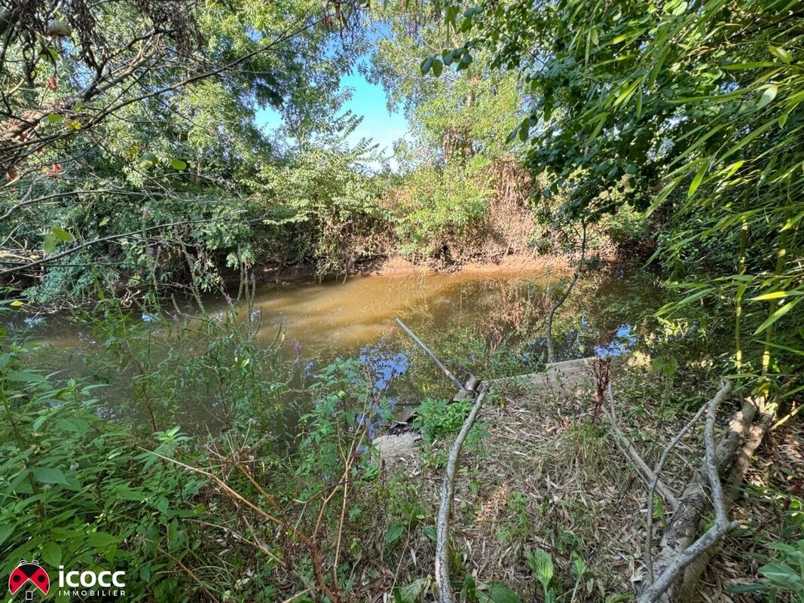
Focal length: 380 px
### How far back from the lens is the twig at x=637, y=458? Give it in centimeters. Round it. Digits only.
181

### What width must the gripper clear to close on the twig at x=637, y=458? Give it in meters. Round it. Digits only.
0.05

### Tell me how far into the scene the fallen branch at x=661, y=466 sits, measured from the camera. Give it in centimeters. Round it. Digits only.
157

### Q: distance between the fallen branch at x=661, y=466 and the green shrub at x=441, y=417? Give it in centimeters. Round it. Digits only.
151

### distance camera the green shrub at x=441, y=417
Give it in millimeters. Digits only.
2847

